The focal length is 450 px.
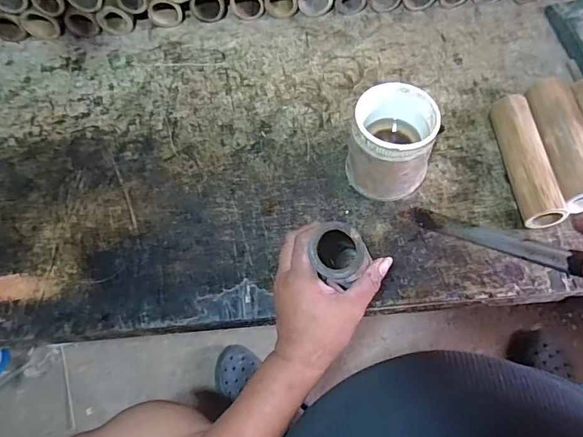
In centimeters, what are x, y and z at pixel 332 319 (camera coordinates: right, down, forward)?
(3.8, 9.2, 40.9)

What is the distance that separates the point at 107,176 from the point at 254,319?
11.97 inches

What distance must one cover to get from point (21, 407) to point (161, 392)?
0.34m

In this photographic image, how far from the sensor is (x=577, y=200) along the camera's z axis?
52.7 cm

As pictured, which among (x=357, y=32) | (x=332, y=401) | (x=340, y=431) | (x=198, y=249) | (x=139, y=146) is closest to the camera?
(x=340, y=431)

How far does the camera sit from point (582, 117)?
575 mm

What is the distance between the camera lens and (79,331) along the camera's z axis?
1.837ft

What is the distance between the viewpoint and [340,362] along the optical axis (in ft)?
3.36

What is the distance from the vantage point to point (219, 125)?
675mm

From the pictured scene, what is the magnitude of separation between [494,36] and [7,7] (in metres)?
0.78

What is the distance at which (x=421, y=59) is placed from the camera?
0.71 m

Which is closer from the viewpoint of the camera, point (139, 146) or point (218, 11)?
point (139, 146)

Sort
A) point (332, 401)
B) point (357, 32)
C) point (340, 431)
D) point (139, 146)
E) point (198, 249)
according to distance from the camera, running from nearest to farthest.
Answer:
point (340, 431) < point (332, 401) < point (198, 249) < point (139, 146) < point (357, 32)

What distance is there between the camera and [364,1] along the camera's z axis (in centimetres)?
75.2

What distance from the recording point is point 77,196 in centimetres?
64.7

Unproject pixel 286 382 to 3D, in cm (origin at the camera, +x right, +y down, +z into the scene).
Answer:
(-0.4, 14.6, 40.4)

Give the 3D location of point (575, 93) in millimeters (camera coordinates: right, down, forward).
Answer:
(384, -169, 595)

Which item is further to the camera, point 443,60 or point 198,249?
point 443,60

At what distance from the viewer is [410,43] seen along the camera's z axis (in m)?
0.73

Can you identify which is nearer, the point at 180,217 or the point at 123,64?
the point at 180,217

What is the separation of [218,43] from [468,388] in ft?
2.11

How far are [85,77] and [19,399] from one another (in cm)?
79.9

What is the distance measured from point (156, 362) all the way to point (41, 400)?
29.0cm
